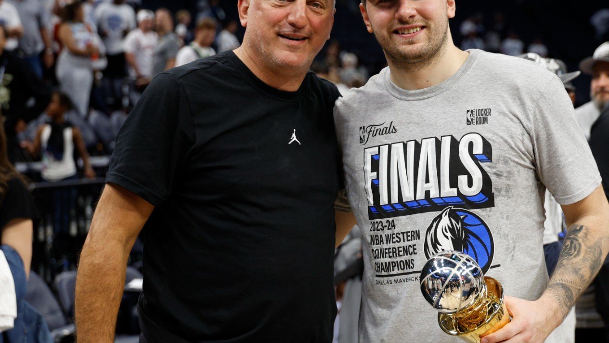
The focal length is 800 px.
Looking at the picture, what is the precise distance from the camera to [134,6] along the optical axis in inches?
562

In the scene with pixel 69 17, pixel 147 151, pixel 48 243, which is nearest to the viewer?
pixel 147 151

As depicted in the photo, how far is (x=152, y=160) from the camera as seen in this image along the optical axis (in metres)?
1.94

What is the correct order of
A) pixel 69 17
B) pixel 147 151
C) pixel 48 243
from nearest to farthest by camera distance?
1. pixel 147 151
2. pixel 48 243
3. pixel 69 17

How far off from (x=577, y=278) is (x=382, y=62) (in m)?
16.1

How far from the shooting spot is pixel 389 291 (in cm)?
201

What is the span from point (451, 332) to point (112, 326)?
0.84 metres

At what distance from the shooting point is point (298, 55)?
2.11m

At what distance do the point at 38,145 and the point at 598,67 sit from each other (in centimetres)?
515

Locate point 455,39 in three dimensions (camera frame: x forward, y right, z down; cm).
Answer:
(2202, 421, -368)

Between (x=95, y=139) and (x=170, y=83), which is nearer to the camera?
(x=170, y=83)

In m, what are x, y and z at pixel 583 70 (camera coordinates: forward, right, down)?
(4.94, 1.75, -0.64)

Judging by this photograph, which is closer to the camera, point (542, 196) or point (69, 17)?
point (542, 196)

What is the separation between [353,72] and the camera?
47.6 ft

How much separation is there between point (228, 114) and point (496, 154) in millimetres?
683

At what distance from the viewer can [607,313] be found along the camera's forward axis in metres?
3.16

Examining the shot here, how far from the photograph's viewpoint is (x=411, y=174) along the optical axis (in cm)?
200

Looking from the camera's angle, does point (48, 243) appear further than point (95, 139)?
No

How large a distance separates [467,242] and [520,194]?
181mm

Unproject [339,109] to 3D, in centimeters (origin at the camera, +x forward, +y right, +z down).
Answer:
(225, 10, -17)

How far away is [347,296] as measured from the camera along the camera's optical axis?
4154 mm

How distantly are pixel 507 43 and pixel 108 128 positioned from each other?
12981mm

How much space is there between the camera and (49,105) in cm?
739
